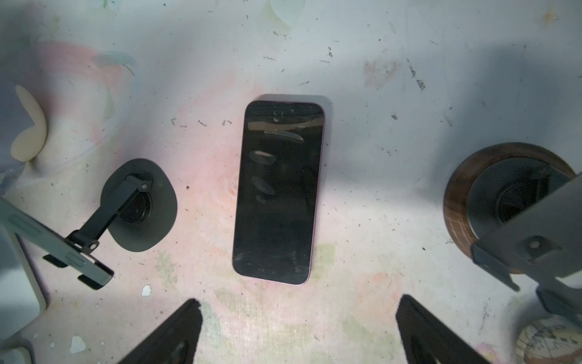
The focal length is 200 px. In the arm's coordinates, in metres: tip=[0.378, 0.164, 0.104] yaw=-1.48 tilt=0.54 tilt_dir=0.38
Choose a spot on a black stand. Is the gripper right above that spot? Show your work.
Black stand: at (138, 205)
Where the gripper would land: (309, 257)
Error right in the image ≈ -0.164 m
Error up in the image ≈ 0.042 m
Image right, in the arm's axes = (cos(yaw), sin(yaw)) = (cos(-1.48), sin(-1.48)) = (0.091, -0.996)
Image up, in the arm's axes = (-sin(yaw), cos(yaw)) = (0.996, 0.091)
Move = error right · image right + error up · image up = -0.164 · (0.091, -0.996) + 0.042 · (0.996, 0.091) = (0.027, 0.167) m
New position = tip + move = (0.378, 0.164) + (0.027, 0.167) = (0.405, 0.331) m
Length of the move = √(0.027² + 0.167²) = 0.169 m
Lined up (within 0.02 m)? 0.169 ≥ 0.02, so no
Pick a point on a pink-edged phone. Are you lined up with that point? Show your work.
Pink-edged phone: at (279, 192)
Where the gripper would land: (309, 257)
Error right in the image ≈ -0.025 m
Error up in the image ≈ 0.053 m
Image right, in the arm's axes = (cos(yaw), sin(yaw)) = (cos(-1.48), sin(-1.48)) = (0.091, -0.996)
Image up, in the arm's axes = (-sin(yaw), cos(yaw)) = (0.996, 0.091)
Move = error right · image right + error up · image up = -0.025 · (0.091, -0.996) + 0.053 · (0.996, 0.091) = (0.051, 0.030) m
New position = tip + move = (0.378, 0.164) + (0.051, 0.030) = (0.429, 0.194) m
Length of the move = √(0.051² + 0.030²) = 0.059 m
Lined up (within 0.02 m)? 0.059 ≥ 0.02, so no
